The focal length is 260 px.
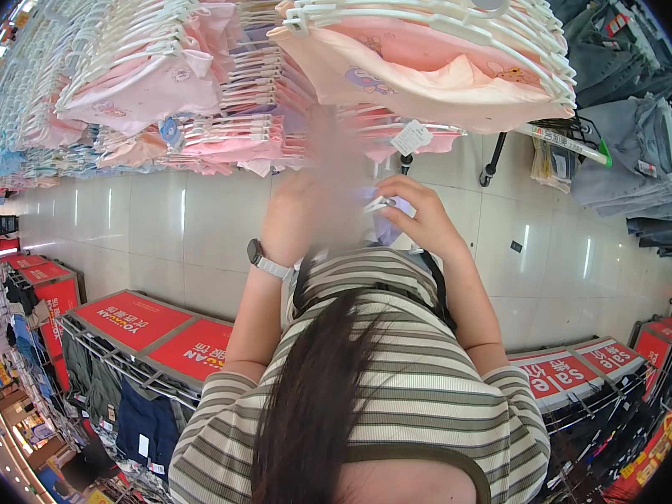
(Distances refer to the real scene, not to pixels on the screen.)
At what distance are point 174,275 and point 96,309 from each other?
654 mm

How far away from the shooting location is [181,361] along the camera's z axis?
3.091 feet

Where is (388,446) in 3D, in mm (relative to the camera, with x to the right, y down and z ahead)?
(40, 145, 150)

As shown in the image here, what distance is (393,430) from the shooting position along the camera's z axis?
0.533 ft

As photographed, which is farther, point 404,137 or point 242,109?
point 242,109

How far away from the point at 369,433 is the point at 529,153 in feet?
6.050

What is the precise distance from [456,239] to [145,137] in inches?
29.46

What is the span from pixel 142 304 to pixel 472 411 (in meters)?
1.795

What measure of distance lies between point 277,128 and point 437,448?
1.881ft

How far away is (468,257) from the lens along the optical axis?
12.59 inches

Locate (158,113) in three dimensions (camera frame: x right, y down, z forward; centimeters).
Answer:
(-28.5, -22.1, 29.8)

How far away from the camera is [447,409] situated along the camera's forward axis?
179 millimetres

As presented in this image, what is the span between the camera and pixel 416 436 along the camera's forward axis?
157mm

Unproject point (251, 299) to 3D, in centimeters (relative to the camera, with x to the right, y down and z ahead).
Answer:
(-10.9, 6.3, 32.2)

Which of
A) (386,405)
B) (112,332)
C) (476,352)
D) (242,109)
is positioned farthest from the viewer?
(112,332)

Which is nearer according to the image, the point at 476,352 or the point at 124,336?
the point at 476,352

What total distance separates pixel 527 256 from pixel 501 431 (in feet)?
5.308

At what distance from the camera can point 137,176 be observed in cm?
150.3

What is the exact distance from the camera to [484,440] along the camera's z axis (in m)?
0.150

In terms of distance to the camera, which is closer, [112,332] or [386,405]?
[386,405]

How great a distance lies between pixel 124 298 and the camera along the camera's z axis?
1.326 m

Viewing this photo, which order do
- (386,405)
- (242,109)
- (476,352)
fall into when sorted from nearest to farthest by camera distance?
(386,405)
(476,352)
(242,109)

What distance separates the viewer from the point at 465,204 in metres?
1.344
